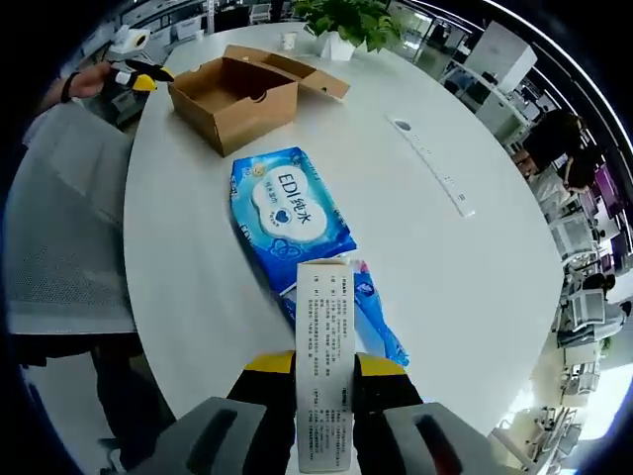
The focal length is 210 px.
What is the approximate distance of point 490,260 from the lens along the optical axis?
0.320 m

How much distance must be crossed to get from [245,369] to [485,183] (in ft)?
1.973

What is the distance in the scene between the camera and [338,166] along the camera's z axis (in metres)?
0.316

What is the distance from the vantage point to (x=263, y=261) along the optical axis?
0.210 meters

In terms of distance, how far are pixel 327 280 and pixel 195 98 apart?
0.565 metres

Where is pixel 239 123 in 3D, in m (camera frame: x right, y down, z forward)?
(-0.127, -0.198, 0.249)

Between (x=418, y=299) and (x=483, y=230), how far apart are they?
23.8 cm

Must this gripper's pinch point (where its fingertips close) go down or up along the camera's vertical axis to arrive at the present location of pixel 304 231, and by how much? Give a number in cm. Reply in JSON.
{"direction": "up", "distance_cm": 8.2}

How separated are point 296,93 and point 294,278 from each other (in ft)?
1.001

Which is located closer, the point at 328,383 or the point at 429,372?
the point at 328,383

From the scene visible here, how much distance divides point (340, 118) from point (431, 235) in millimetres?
292

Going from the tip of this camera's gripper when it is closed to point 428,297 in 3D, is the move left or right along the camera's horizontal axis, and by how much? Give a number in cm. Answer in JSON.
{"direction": "right", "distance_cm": 13.8}

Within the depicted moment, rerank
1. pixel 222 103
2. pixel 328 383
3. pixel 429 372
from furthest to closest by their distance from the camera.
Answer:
pixel 222 103, pixel 429 372, pixel 328 383

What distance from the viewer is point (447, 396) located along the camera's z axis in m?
0.225

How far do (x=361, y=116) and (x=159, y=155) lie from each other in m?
0.423

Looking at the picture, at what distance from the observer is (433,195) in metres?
0.337

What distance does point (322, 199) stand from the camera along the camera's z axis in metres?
0.245

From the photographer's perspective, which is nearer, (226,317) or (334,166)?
(226,317)

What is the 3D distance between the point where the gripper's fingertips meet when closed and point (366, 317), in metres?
0.064

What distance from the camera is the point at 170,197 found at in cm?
25.0

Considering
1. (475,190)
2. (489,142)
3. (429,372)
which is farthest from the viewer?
(489,142)

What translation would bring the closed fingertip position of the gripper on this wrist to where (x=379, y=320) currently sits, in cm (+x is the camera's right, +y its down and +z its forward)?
(4.0, 0.6, 5.8)

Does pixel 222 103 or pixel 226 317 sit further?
pixel 222 103

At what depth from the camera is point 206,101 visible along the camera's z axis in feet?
1.084

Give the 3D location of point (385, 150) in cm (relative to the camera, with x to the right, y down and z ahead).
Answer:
(11.4, -19.8, 35.1)

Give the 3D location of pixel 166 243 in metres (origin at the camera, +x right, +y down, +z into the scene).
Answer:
(-0.218, -0.016, 0.228)

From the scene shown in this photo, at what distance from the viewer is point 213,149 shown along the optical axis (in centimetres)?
28.9
